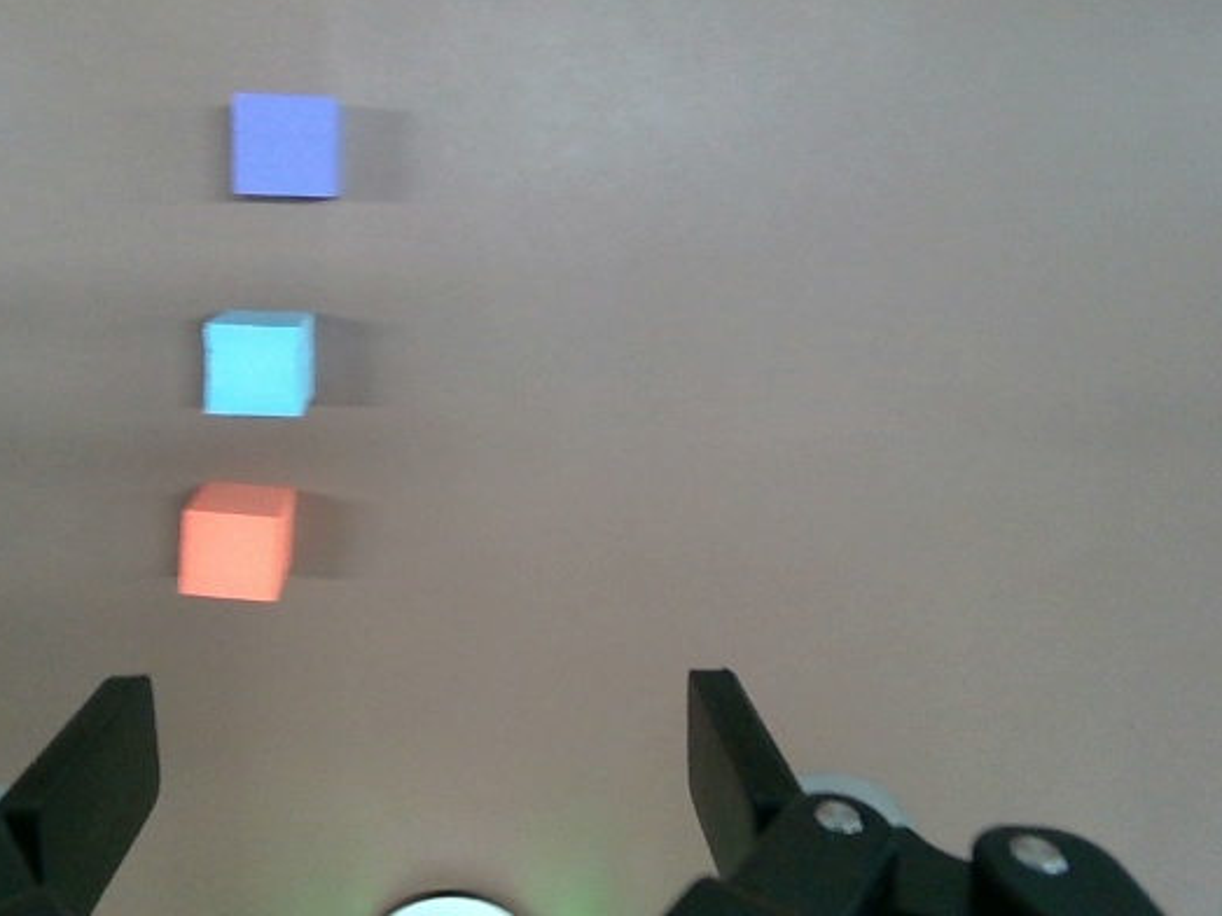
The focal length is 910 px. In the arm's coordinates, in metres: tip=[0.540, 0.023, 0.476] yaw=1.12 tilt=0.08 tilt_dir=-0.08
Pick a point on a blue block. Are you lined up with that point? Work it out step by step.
Blue block: at (286, 134)
Spot straight below the gripper: (440, 318)
Offset right in the image ~ -0.089 m
Offset up in the image ~ 0.122 m
Image right, in the arm's axes = (cos(yaw), sin(yaw)) = (cos(1.12), sin(1.12)) = (0.436, 0.900)
Image up, in the arm's axes = (-sin(yaw), cos(yaw)) = (-0.900, 0.436)
Move = offset right * image right + offset up * image up = -0.089 * (0.436, 0.900) + 0.122 * (-0.900, 0.436) = (-0.149, -0.027) m
Target = tip + move = (0.540, 0.023) + (-0.149, -0.027) = (0.391, -0.004) m
Length of the move = sqrt((-0.149)**2 + (-0.027)**2) = 0.151 m
Lined up (within 0.02 m)? 0.151 >= 0.02, so no
